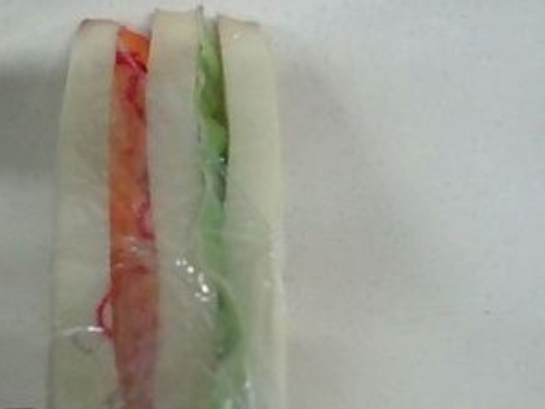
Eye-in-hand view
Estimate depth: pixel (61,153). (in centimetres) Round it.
approximately 15 cm
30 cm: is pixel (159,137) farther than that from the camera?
nope
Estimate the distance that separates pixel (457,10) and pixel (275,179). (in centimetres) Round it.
approximately 8 cm
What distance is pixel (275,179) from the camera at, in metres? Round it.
approximately 0.15 m
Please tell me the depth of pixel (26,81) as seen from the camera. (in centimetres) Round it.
approximately 19 cm
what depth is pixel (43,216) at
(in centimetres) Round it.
approximately 20 cm
